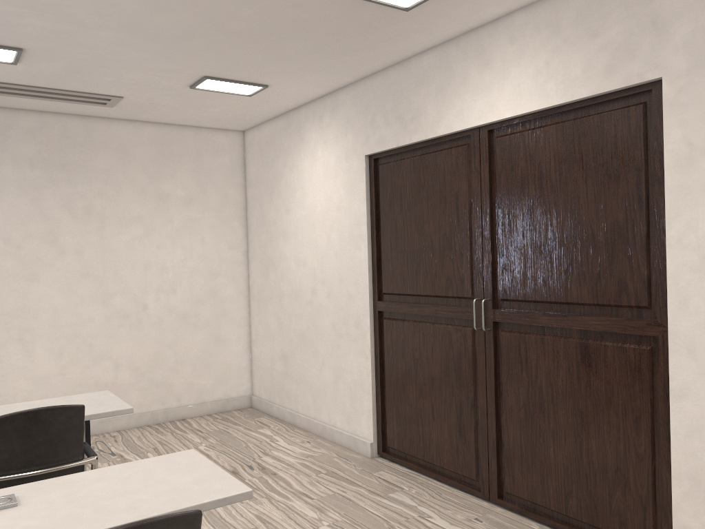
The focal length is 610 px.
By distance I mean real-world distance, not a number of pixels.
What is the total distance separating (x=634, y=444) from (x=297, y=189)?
3.57 meters

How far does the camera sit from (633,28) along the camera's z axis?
289 centimetres

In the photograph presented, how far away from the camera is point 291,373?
5.79 meters

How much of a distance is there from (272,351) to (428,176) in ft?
9.05

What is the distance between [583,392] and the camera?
3238 mm

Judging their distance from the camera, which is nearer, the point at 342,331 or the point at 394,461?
the point at 394,461

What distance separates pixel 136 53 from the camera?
398 cm

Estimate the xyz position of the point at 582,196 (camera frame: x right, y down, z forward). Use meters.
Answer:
(1.21, -0.36, 3.20)

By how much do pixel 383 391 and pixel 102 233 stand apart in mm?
3018

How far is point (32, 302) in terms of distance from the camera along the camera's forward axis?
210 inches

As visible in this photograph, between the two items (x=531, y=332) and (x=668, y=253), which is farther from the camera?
(x=531, y=332)

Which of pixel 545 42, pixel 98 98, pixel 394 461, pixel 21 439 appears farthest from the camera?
pixel 98 98

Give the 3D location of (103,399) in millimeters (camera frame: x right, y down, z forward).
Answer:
(-1438, 776, 3529)

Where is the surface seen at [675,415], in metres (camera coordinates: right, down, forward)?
(1.47, 0.69, 2.79)

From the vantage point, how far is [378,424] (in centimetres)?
473

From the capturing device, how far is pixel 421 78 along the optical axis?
13.6ft

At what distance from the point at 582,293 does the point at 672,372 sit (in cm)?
60

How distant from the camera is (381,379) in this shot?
4.71 m

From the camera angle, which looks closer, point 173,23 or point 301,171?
point 173,23

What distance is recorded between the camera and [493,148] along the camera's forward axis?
3.72m

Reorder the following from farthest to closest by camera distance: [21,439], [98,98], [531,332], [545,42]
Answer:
[98,98] → [531,332] → [545,42] → [21,439]

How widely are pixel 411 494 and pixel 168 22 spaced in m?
3.26

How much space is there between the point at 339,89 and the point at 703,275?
3.19 m
